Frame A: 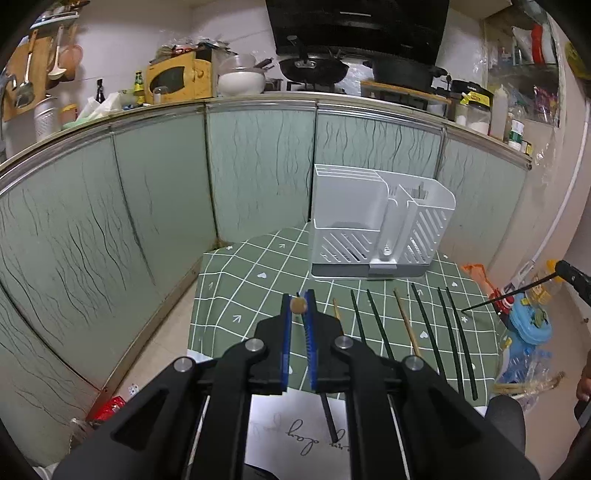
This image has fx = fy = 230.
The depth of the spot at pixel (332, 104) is 718 millimeters.
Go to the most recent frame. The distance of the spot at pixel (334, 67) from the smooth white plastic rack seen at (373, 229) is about 918 millimeters.
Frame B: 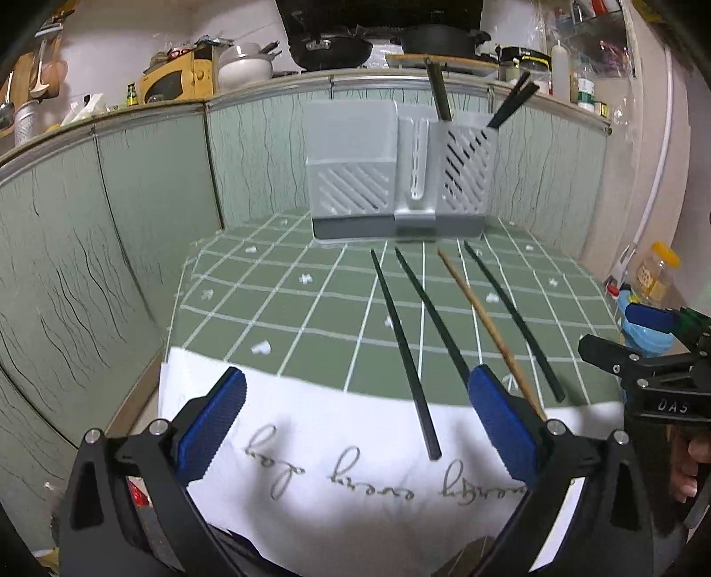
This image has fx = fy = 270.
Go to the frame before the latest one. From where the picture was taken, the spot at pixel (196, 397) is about 53 millimeters away.
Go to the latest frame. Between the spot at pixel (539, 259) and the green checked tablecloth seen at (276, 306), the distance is 399 millimeters.
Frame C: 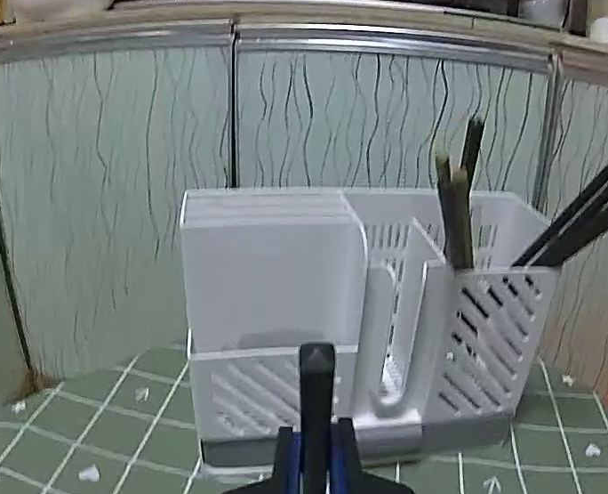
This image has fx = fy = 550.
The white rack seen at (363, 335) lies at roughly 372 millimeters from the camera.
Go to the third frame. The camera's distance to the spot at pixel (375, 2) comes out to 791 millimeters.
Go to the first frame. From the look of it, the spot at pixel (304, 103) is 734 millimeters from the camera.
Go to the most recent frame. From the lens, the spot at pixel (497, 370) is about 398 millimeters away.
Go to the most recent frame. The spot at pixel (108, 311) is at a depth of 1041 millimeters.
